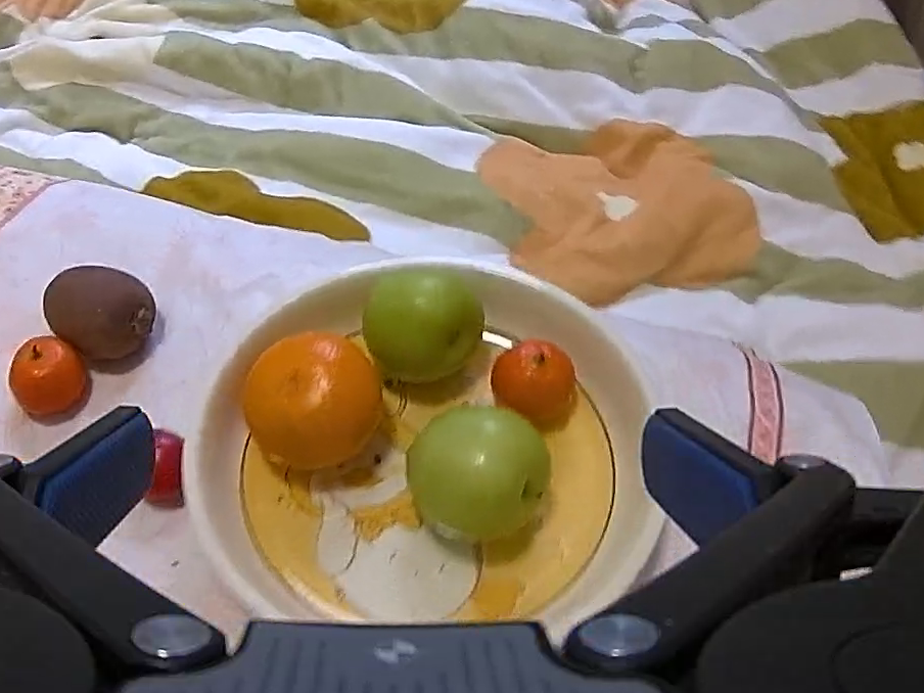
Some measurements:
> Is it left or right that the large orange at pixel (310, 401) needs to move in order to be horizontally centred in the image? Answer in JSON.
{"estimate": "right"}
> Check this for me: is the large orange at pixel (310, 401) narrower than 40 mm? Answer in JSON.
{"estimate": false}
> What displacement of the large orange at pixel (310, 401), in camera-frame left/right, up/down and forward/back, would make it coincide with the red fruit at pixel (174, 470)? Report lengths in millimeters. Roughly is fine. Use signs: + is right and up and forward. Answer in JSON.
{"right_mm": -61, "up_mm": -35, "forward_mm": 9}
